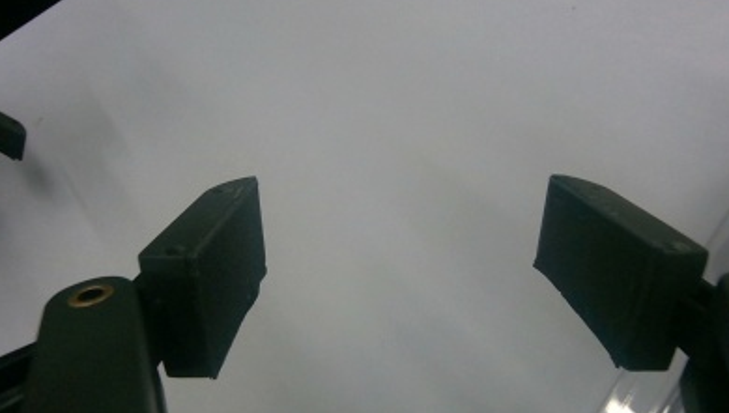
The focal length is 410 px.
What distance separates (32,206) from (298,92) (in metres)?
0.209

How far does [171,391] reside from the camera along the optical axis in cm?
20.8

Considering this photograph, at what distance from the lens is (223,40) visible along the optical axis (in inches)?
13.32

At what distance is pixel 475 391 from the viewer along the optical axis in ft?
0.583

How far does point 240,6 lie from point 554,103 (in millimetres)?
275

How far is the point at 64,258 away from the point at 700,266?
0.322m

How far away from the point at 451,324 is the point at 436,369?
0.86 inches

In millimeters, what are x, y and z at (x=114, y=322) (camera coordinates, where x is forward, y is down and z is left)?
(61, 17, 38)

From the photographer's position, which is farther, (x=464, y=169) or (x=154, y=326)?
(x=464, y=169)

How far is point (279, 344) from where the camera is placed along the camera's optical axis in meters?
0.207

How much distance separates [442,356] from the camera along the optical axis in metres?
0.188

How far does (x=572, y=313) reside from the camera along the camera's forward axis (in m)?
0.183

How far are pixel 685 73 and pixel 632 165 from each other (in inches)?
2.82

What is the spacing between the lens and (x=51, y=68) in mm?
375

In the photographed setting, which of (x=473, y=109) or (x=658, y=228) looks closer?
(x=658, y=228)

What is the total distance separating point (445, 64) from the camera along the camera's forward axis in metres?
0.273

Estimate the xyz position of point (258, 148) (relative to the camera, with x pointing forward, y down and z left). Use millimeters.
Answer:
(274, -39, 70)

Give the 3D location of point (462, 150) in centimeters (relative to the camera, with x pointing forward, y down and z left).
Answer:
(23.8, -3.3, -5.8)

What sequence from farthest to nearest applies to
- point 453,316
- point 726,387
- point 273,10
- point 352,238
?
point 273,10 → point 352,238 → point 453,316 → point 726,387

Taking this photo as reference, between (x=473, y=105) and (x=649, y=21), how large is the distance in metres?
0.124

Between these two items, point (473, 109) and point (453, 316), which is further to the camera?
point (473, 109)

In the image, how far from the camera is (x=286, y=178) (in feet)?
0.843

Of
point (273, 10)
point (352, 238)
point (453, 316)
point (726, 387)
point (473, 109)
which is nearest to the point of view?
point (726, 387)
